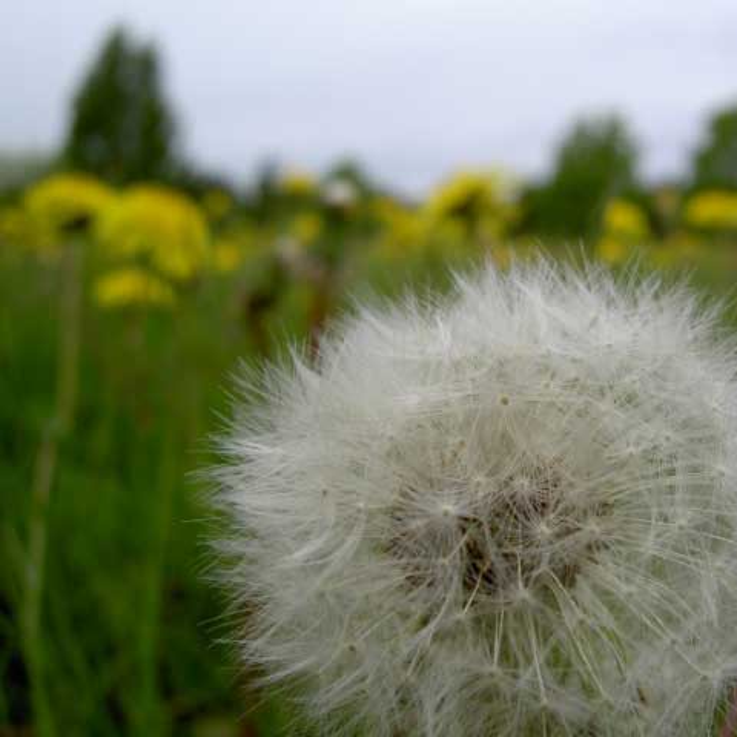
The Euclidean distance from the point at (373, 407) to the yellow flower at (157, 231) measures 209 mm.
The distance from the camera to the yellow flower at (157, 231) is 431 mm.
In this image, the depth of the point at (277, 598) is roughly 246 mm.
